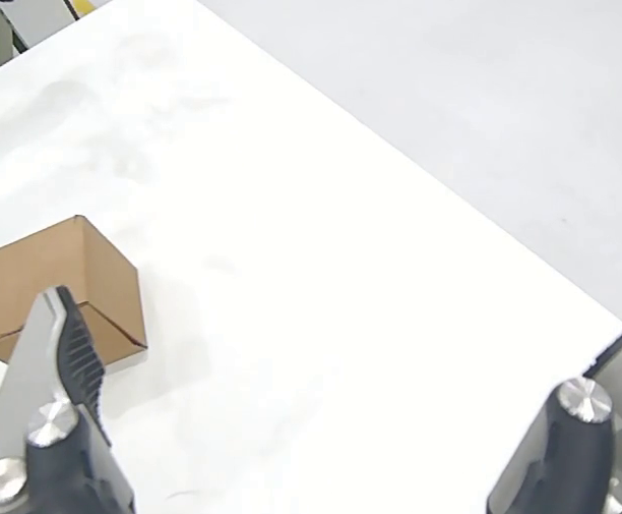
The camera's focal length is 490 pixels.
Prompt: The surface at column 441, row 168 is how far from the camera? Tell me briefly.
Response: The surface at column 441, row 168 appears at a camera distance of 1191 mm.

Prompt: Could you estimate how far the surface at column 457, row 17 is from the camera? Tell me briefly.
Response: The depth of the surface at column 457, row 17 is 1486 mm.

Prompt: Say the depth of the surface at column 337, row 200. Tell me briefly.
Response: The depth of the surface at column 337, row 200 is 416 mm.

